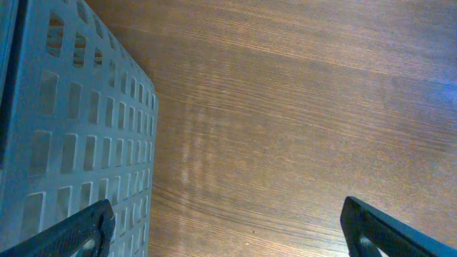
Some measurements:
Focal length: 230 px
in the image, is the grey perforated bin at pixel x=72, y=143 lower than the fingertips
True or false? False.
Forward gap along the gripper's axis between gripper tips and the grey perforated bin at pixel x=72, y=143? 6.7 centimeters.
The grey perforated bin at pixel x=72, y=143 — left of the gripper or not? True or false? True.
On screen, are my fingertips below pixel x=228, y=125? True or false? True.
